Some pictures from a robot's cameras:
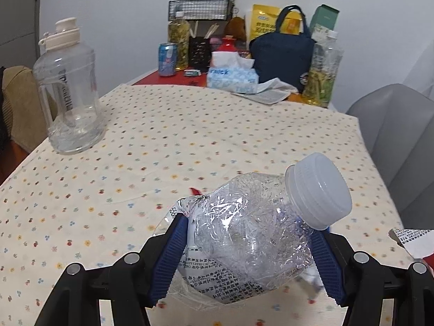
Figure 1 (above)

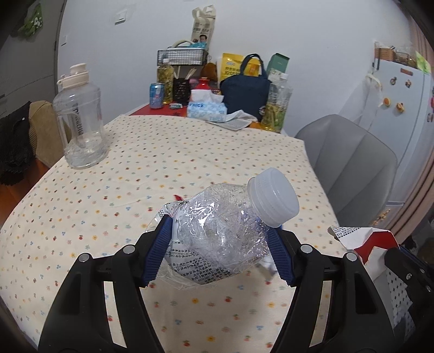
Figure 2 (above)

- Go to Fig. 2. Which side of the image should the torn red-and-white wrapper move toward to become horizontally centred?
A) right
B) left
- B)
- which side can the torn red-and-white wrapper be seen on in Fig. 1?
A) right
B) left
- A)
